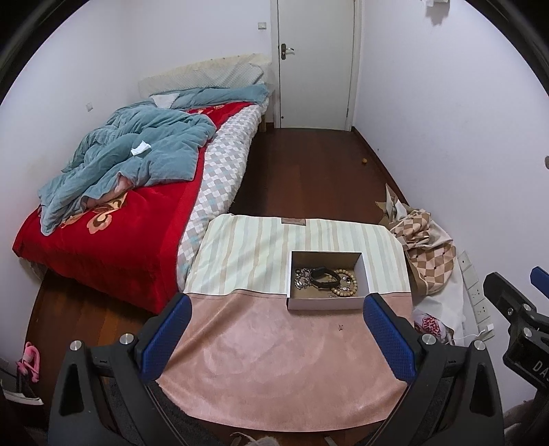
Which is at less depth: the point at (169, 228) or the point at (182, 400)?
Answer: point at (182, 400)
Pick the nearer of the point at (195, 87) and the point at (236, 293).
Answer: point at (236, 293)
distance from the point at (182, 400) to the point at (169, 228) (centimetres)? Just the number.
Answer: 45.5
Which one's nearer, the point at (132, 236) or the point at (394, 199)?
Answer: point at (132, 236)
